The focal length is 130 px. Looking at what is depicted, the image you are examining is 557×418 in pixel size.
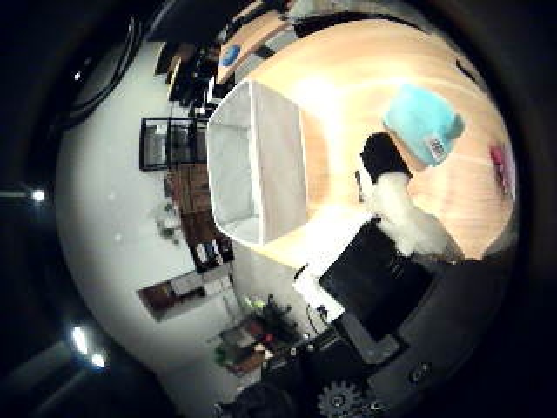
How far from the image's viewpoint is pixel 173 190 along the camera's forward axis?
1785mm

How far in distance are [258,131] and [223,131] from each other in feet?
0.828

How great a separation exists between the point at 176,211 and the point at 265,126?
99.80 inches

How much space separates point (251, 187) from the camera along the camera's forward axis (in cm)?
47.8

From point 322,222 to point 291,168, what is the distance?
0.500 ft

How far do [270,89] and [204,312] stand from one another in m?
4.104

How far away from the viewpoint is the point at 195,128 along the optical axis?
6.241ft

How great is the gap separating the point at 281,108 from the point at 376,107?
0.202m

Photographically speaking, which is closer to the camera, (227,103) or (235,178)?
(227,103)

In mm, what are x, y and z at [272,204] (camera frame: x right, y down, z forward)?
(-8, -3, 242)

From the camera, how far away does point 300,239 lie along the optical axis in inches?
14.83

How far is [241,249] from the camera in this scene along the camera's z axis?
7.873ft

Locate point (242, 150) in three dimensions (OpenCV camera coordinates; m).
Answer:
(-0.120, -0.195, 0.439)

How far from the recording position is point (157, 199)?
1.760 metres

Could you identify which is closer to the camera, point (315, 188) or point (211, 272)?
point (315, 188)

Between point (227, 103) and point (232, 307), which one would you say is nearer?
point (227, 103)

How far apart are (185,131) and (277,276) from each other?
9.839 ft

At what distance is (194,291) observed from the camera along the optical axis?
245.1cm

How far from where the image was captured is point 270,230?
9.58 inches

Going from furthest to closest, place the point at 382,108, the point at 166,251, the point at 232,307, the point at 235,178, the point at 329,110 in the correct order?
1. the point at 232,307
2. the point at 166,251
3. the point at 235,178
4. the point at 329,110
5. the point at 382,108

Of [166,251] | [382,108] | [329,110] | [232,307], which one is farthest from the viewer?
[232,307]

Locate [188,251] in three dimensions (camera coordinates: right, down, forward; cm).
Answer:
(-170.2, 88.4, 218.9)

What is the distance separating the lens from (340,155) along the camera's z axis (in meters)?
0.260
